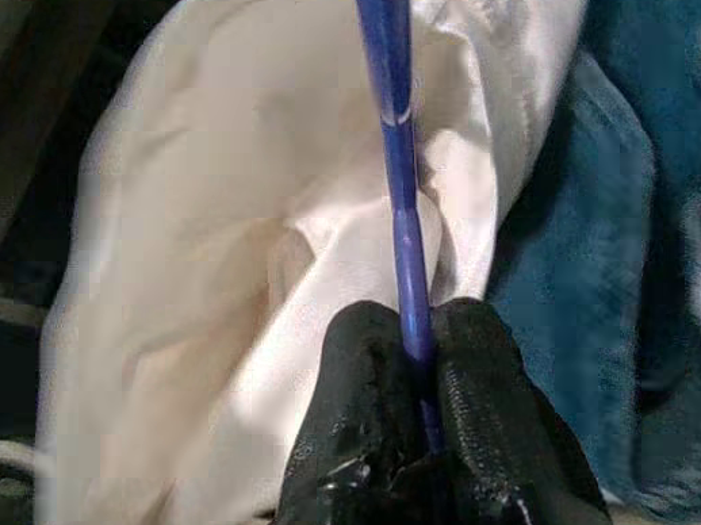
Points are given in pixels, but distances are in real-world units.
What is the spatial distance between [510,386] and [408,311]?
22 millimetres

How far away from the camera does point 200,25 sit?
0.174 meters

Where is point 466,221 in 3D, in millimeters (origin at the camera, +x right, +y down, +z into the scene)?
(38, -13, 176)

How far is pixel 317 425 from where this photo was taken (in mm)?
67

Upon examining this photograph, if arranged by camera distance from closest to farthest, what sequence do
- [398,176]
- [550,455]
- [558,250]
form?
1. [550,455]
2. [398,176]
3. [558,250]

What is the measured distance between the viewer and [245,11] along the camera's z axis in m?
0.174

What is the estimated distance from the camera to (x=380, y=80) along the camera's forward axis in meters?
0.081

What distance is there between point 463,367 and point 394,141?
3.7 cm

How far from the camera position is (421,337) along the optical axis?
81mm

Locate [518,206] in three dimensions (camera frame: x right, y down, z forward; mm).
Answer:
(55, -18, 177)

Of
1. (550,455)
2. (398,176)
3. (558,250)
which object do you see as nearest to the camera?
(550,455)

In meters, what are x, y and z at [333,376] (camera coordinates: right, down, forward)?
(-0.002, 0.016, 0.074)

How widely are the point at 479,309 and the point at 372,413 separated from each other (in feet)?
0.098

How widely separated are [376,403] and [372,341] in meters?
0.014

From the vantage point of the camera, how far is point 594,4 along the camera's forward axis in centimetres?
19.4

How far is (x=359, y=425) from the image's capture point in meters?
0.063

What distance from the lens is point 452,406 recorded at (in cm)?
6.7

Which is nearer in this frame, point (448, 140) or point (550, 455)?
point (550, 455)

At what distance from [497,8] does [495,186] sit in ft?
0.191

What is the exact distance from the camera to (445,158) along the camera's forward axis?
0.182 metres

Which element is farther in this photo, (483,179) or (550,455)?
(483,179)

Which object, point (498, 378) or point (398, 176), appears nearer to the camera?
point (498, 378)

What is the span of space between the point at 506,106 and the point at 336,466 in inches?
5.74
